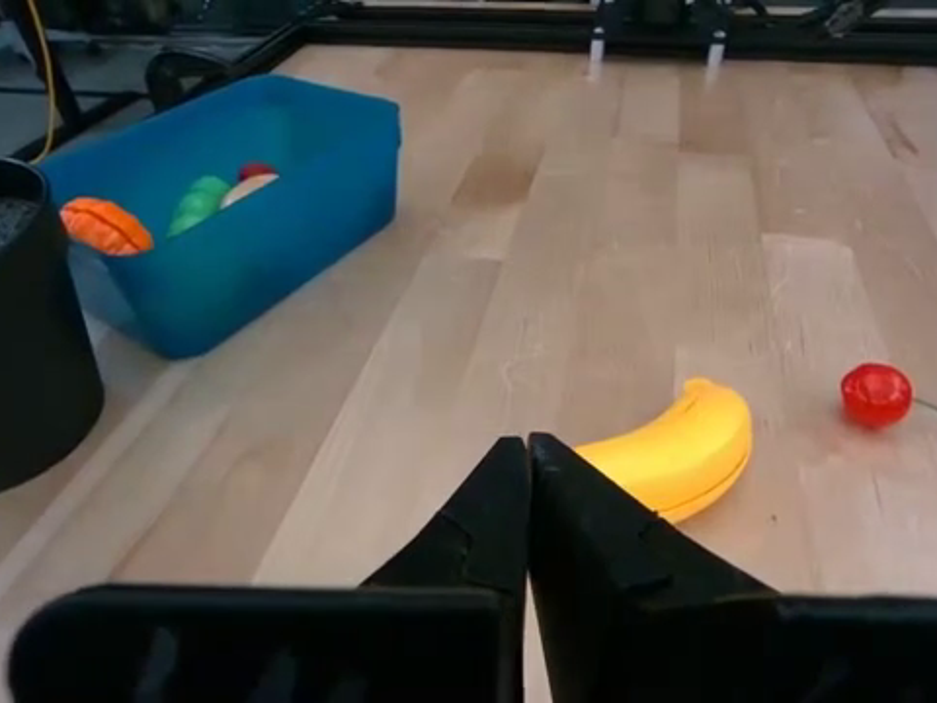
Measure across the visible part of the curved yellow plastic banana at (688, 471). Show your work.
Actual span ≈ 3.4 cm
Opposite edges: (656, 418), (709, 505)
Apparent span = √((709 - 656)² + (505 - 418)²) = 102 px
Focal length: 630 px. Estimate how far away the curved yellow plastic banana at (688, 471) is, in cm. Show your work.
Depth = focal length · actual span / apparent span = 630 · 3.4 / 102 = 21.0 cm
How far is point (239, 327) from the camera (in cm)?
31.9
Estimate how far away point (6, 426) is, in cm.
23.5
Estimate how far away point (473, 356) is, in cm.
30.0
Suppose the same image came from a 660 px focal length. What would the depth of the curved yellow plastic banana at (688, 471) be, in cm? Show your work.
Depth = focal length · actual span / apparent span = 660 · 3.4 / 102 = 22.0 cm
